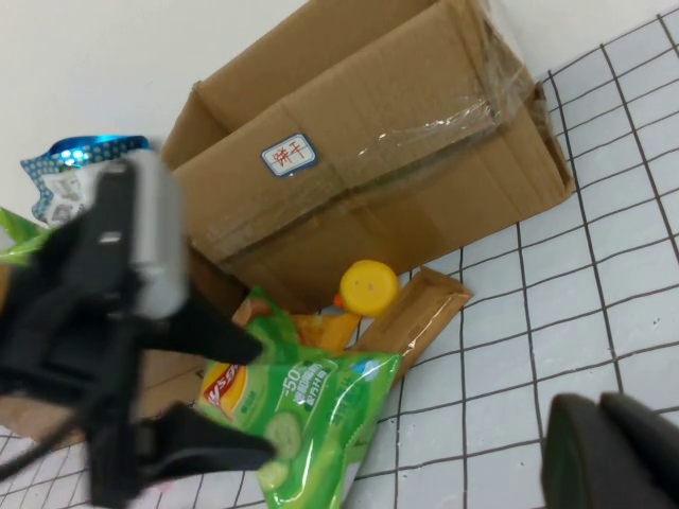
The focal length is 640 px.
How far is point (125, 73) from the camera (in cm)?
63.5
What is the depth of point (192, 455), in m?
0.293
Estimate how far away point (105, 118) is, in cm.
67.3
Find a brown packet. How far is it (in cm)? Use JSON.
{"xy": [419, 313], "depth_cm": 47.9}
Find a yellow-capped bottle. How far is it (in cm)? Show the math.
Location: (367, 285)
Endpoints: (345, 310), (388, 266)
Apparent size = √((388 − 345)² + (310 − 266)²) = 62 px
Actual size ≈ 5.1 cm
Depth = focal length × actual size ÷ apparent size = 640 × 5.1 ÷ 62 = 52.6 cm
